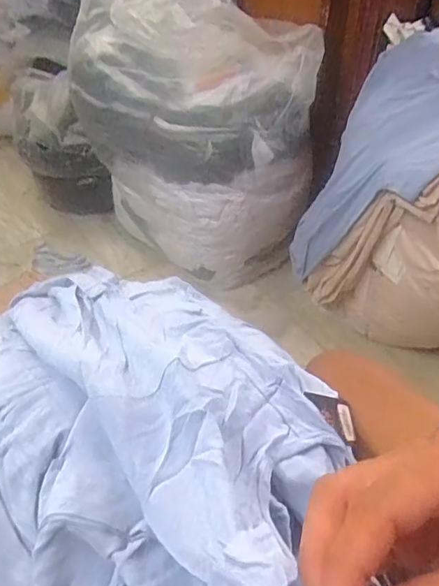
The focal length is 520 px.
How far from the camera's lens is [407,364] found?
1235mm

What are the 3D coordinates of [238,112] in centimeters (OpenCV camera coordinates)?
(3.9, -37.6, 107.7)

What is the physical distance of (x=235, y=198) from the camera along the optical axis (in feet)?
3.90

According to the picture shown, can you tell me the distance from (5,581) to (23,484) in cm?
6.2

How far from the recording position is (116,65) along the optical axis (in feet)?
3.70

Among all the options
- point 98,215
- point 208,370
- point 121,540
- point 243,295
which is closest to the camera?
point 121,540

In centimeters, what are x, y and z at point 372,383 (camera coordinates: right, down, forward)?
(16.2, 9.6, 55.1)

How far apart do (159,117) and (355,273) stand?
1.854 feet

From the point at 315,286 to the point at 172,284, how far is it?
0.68m

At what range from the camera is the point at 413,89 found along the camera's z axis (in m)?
1.09

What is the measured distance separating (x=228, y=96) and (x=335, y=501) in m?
0.97

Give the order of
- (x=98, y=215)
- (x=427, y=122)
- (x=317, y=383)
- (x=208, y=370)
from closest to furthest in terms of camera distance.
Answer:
(x=208, y=370) → (x=317, y=383) → (x=427, y=122) → (x=98, y=215)

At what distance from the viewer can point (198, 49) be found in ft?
3.43

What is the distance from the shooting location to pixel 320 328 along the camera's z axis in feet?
4.28

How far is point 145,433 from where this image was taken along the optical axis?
36.4 cm

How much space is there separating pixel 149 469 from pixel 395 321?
2.947 ft

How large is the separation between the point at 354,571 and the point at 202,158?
3.416 feet

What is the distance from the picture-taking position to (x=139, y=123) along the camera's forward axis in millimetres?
1155

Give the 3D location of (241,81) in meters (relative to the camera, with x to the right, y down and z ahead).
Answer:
(0.045, -0.436, 1.063)

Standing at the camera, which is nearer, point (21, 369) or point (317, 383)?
point (21, 369)

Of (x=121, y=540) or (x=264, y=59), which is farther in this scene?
(x=264, y=59)

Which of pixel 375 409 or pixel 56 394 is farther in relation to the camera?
pixel 375 409

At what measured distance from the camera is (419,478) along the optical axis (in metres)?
0.20
